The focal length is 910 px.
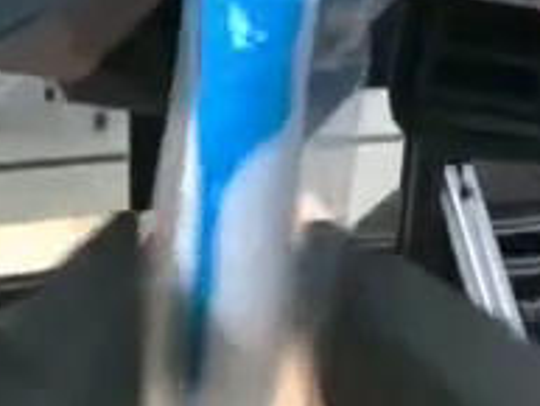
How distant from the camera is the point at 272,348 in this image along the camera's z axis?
9.8 cm

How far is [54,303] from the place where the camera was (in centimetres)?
8.1

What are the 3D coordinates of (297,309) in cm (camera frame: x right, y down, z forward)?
(0.2, 1.1, 9.8)

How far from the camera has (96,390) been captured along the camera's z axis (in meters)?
0.07

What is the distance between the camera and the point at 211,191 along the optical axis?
0.312 feet

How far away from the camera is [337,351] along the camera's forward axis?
0.315 feet

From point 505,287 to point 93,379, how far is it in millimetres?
668

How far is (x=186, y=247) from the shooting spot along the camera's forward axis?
9.6 centimetres

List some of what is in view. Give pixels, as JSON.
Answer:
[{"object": "blue toothbrush", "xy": [244, 60]}]

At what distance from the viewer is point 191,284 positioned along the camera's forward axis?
0.317 ft

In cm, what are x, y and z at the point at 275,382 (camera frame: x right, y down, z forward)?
(0.0, 1.8, 9.8)

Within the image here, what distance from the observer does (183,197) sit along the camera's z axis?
9.6cm
